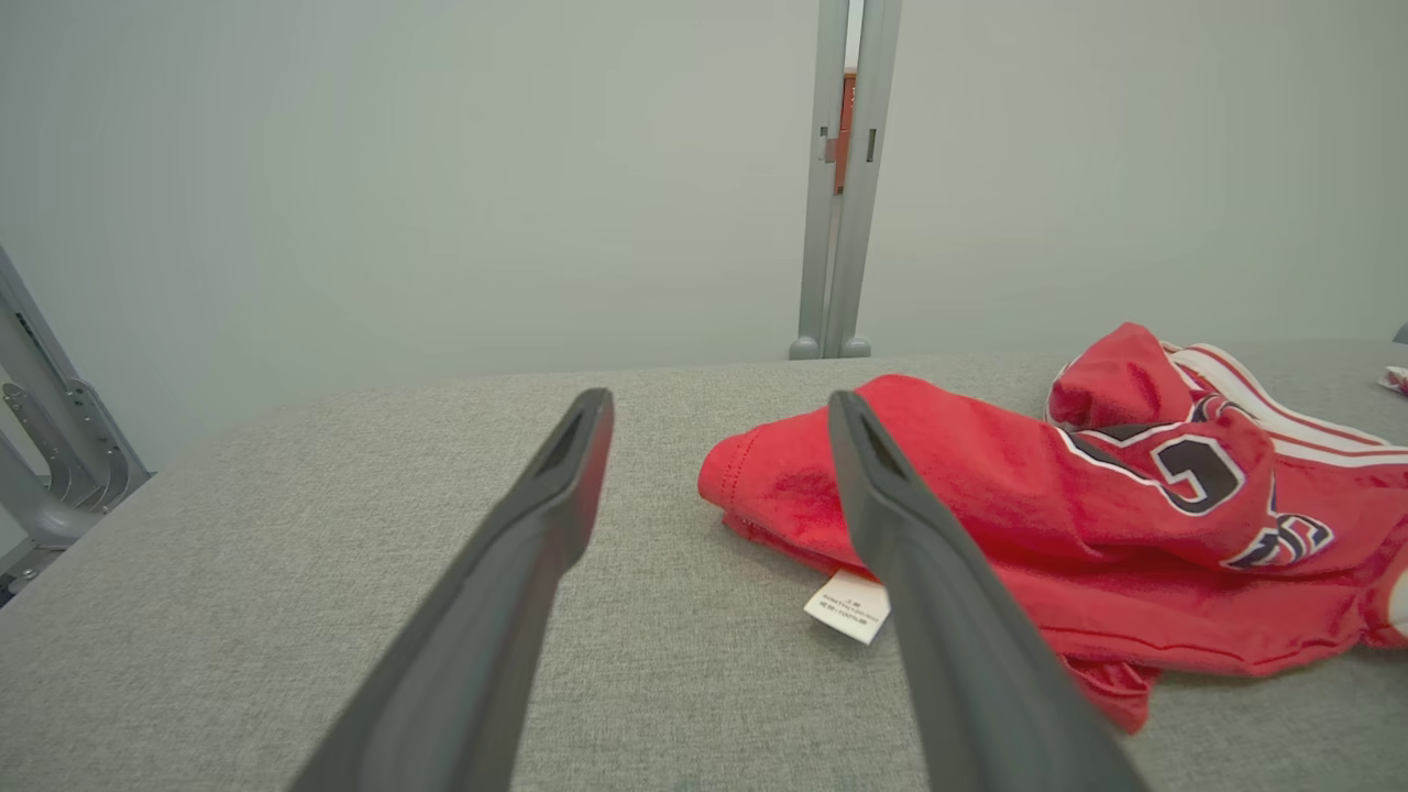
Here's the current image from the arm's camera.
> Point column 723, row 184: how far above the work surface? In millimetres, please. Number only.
73
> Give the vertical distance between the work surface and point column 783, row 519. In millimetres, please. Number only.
32
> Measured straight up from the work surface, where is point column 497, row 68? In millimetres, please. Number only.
205
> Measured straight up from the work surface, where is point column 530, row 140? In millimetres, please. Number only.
134
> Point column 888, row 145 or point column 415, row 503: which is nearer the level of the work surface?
point column 415, row 503
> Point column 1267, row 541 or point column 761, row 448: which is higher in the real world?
point column 761, row 448
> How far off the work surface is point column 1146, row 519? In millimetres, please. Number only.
33
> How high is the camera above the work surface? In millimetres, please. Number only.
191
